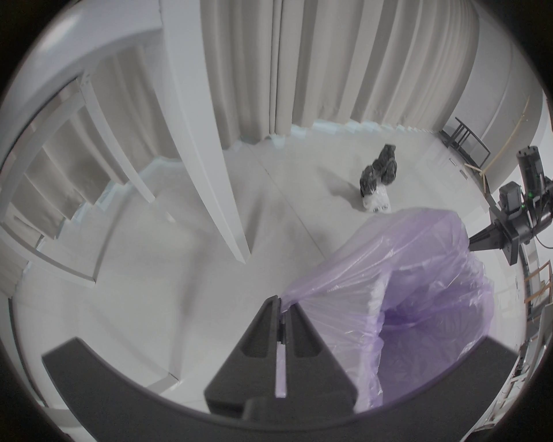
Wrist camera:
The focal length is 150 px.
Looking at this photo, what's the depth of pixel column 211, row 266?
It's roughly 31.3 cm from the lens.
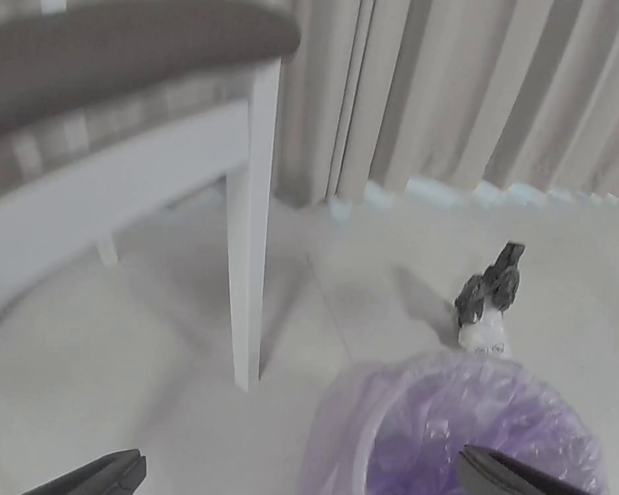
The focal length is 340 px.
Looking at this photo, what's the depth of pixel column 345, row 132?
It's roughly 71.2 cm from the lens.
